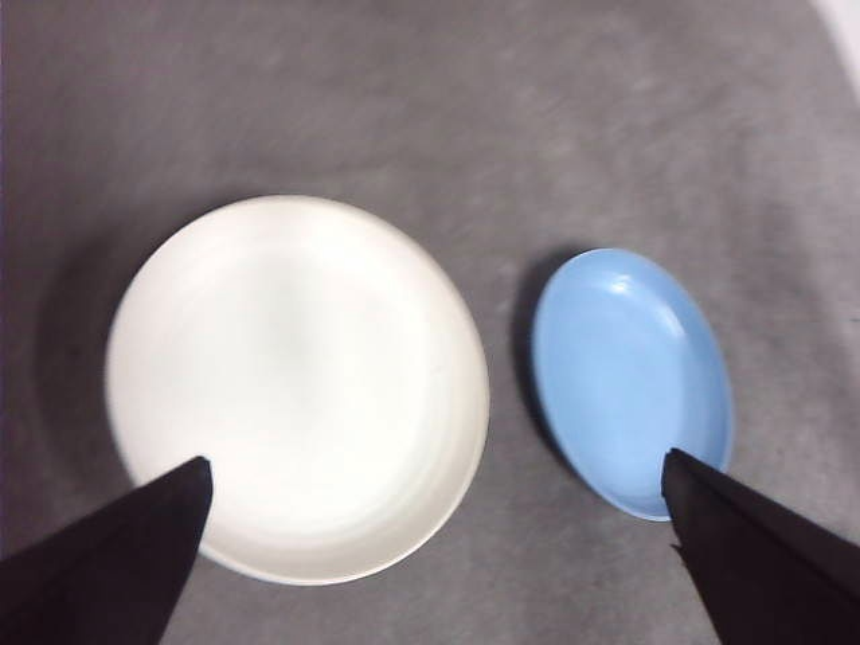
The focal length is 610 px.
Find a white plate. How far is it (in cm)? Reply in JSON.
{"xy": [290, 346], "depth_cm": 34.0}
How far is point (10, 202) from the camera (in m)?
0.288
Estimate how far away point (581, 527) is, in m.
0.409
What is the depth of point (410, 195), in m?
0.417
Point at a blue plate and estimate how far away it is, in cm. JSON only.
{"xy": [632, 375], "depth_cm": 47.3}
